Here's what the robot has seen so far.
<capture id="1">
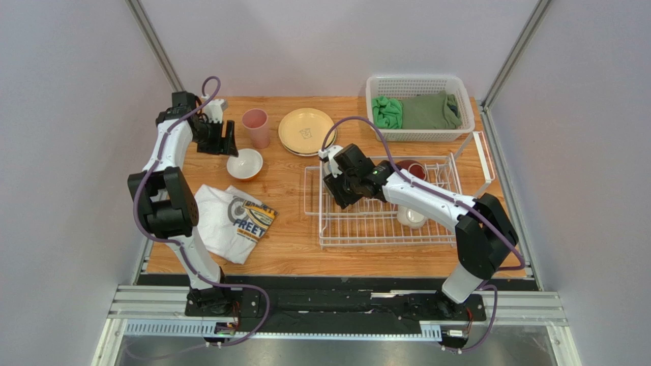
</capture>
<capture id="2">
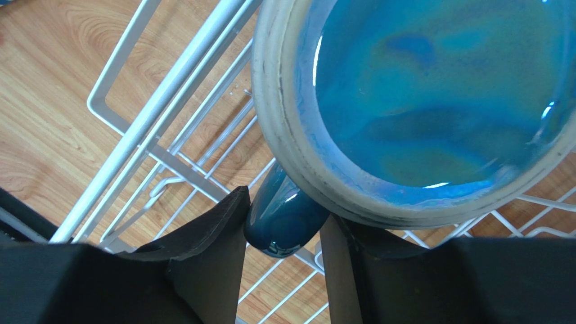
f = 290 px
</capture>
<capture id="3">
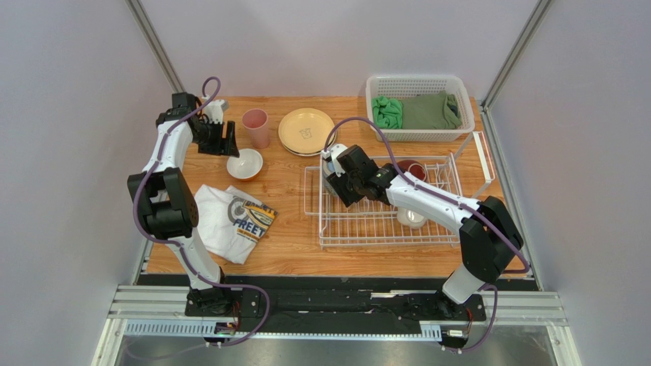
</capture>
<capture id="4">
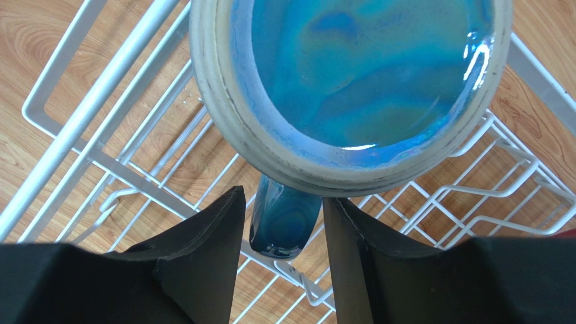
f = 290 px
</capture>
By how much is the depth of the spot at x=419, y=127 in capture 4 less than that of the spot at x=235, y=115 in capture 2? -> 5.9 in.
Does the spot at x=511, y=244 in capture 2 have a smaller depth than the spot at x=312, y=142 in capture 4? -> Yep.
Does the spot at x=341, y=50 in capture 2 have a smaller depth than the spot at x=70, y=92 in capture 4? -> Yep.
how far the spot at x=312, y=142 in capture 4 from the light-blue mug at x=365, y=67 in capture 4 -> ~0.9 in.
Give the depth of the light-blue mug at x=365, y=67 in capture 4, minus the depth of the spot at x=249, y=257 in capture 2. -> -7.5 in.
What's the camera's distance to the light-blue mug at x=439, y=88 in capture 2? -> ~2.9 in.
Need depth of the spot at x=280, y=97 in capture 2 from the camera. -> ~2.8 in.
